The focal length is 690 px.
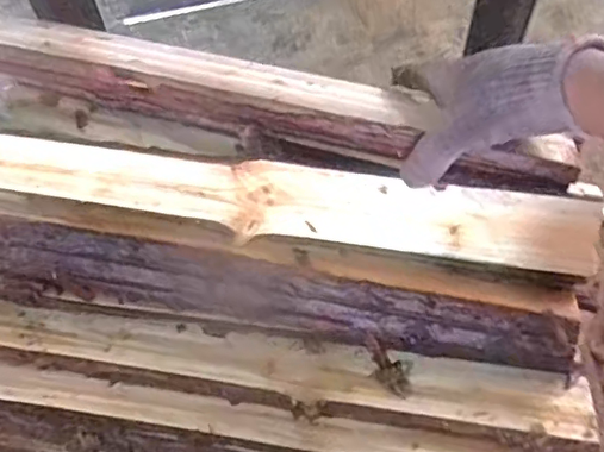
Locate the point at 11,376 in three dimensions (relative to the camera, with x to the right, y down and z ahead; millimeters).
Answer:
(-218, 113, 517)

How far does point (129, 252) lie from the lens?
53.5 cm

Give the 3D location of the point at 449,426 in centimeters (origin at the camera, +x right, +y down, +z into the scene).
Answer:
(10.4, 14.1, 48.0)

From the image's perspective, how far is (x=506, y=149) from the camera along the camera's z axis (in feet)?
1.61

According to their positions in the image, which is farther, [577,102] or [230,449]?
[230,449]

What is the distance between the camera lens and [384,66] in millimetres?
1770

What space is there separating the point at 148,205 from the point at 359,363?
20.8 cm

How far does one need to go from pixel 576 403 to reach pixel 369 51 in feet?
4.72

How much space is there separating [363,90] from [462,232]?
0.490 ft

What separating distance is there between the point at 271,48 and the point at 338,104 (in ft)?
4.46

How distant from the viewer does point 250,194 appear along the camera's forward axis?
1.745 feet

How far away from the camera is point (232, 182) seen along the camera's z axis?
1.757 feet

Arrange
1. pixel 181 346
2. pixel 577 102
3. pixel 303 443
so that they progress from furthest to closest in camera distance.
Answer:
1. pixel 181 346
2. pixel 303 443
3. pixel 577 102

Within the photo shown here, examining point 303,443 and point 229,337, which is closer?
point 303,443

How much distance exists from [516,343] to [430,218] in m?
0.11

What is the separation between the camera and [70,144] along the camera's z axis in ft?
1.84

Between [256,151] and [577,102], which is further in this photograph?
[256,151]

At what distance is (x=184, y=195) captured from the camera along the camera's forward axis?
0.55 meters

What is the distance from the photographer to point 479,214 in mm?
506

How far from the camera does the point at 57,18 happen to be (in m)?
0.62

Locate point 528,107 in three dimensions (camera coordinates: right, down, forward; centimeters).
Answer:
(14.6, -7.6, 44.0)

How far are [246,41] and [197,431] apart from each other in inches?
59.95

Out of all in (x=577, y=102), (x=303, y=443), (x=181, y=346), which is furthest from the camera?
(x=181, y=346)
